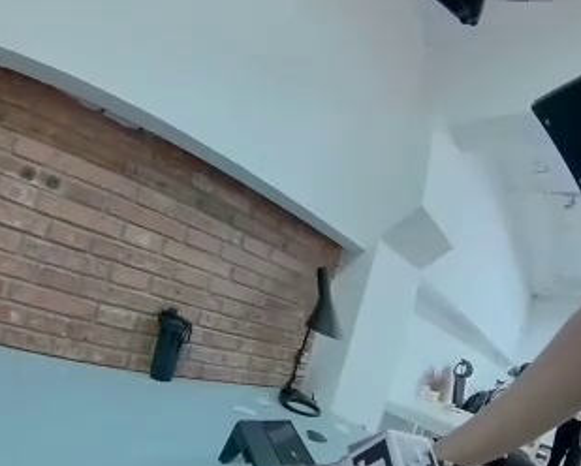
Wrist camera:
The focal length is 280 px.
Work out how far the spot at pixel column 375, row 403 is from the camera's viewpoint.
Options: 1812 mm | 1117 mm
1117 mm

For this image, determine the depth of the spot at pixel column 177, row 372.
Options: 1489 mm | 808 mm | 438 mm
808 mm

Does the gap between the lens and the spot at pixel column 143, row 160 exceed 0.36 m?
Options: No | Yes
Yes

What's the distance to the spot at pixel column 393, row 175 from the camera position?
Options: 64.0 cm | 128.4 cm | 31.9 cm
128.4 cm

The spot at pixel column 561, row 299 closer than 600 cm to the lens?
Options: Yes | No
Yes

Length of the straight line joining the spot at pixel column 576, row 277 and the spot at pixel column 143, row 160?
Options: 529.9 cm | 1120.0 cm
529.9 cm

